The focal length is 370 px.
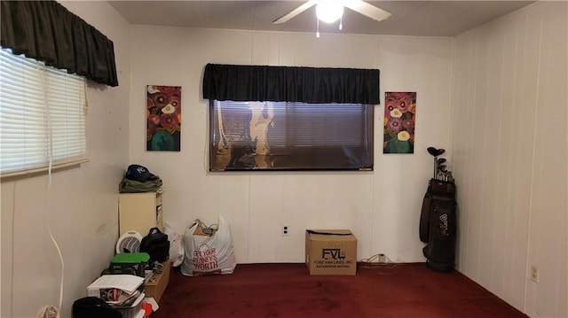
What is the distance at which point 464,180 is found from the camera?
12.3ft

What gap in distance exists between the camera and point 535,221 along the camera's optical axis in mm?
2832

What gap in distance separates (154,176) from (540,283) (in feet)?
11.3

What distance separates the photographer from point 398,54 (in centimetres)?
396

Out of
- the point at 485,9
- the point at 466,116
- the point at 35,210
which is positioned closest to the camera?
the point at 35,210

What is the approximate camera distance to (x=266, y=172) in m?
3.90

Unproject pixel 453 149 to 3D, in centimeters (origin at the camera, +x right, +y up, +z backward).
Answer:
(184, 11, -397)

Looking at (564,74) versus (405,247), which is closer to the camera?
(564,74)

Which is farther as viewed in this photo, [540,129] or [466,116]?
[466,116]

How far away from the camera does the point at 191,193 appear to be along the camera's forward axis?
3838 mm

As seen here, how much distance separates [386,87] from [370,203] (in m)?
1.28

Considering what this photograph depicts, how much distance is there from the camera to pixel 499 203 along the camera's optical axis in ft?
10.6

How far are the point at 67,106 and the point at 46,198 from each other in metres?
0.62

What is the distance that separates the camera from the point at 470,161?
3.65m

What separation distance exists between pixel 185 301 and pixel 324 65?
105 inches

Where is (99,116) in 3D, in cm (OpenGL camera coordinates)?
(-147, 34, -293)

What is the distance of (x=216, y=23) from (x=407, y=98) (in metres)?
2.16

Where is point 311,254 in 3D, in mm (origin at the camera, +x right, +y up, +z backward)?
(280, -961, -3668)

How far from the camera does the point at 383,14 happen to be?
2.50m

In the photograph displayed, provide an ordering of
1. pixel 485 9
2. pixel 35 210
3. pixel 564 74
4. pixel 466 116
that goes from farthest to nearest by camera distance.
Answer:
pixel 466 116 > pixel 485 9 > pixel 564 74 > pixel 35 210

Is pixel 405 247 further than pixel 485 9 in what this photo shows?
Yes

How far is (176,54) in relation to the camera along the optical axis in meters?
3.74

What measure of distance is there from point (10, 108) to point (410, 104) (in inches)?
139
